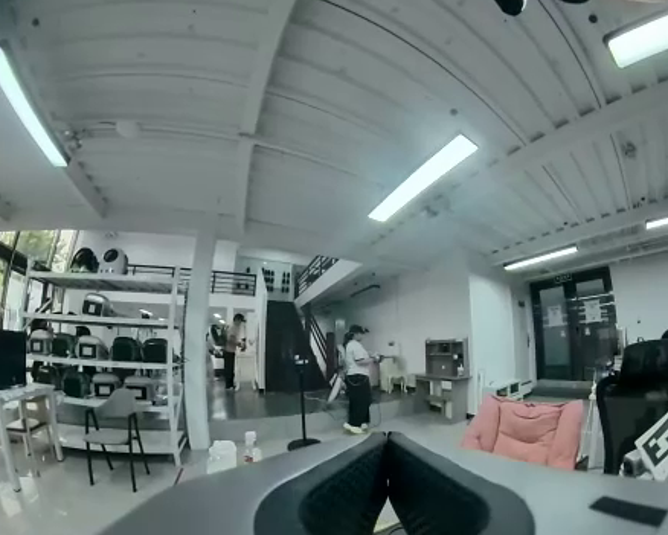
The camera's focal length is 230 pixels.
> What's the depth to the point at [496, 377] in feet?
It's about 10.1 feet away.
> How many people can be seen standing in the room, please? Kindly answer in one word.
Two
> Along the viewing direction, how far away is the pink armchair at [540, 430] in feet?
The depth is 2.4 feet.
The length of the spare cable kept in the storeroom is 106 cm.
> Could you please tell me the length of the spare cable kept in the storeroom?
The spare cable is 106 cm long.
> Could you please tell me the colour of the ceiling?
White or light grey
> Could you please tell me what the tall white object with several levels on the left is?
It is a shelving unit.
